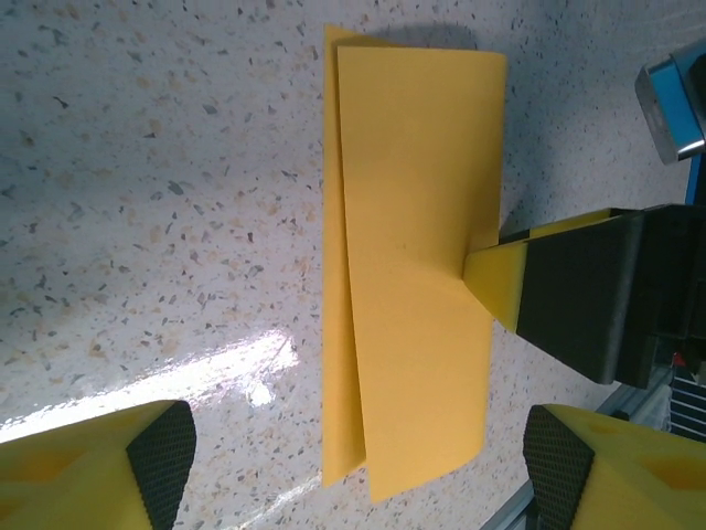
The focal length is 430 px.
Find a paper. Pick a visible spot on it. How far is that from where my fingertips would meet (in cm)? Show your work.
Where the fingertips would meet: pixel (358, 422), depth ≈ 9.3 cm
Paper: pixel (413, 162), depth ≈ 18.5 cm
Ahead = object depth − fingertip depth = 18.5 − 9.3 = 9.2 cm
Right of the fingertips ≈ 2.5 cm
Down from the fingertips ≈ -7.8 cm
Total distance = √(ahead² + right² + down²) = √(9.2² + 2.5² + (-7.8)²) = 12.3 cm
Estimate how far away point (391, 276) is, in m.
0.191
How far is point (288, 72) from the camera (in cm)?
14.6
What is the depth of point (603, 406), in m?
0.439
